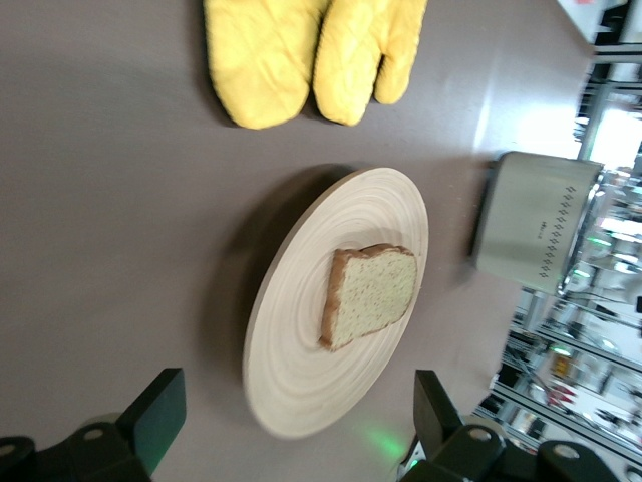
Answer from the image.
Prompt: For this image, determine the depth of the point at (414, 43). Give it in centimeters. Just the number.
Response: 39.5

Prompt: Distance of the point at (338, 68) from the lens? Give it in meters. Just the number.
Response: 0.315

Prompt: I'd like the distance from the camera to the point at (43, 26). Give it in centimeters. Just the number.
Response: 19.2

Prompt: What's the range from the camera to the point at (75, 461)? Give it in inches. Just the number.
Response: 3.8

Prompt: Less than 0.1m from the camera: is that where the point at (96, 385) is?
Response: nope

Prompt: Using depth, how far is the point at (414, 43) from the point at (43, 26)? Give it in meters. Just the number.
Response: 0.324

